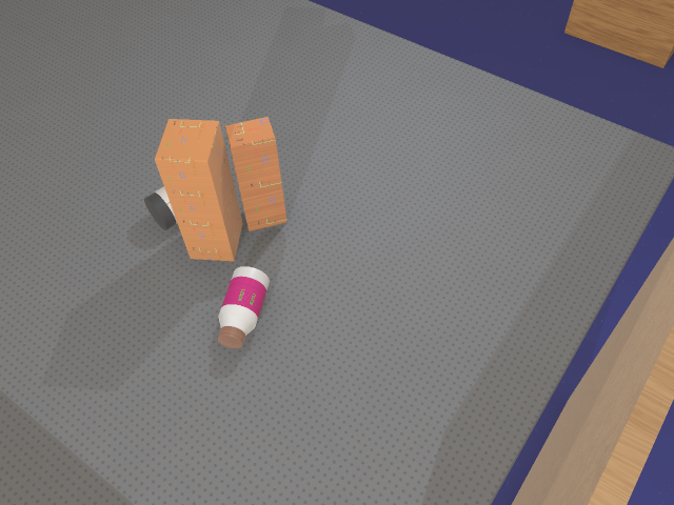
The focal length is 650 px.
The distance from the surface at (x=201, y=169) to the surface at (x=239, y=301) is 161 millimeters.
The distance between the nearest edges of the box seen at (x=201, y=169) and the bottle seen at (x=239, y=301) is 37 millimeters.
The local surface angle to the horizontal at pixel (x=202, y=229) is 90 deg.
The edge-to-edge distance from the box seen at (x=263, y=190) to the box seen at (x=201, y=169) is 5 millimeters.
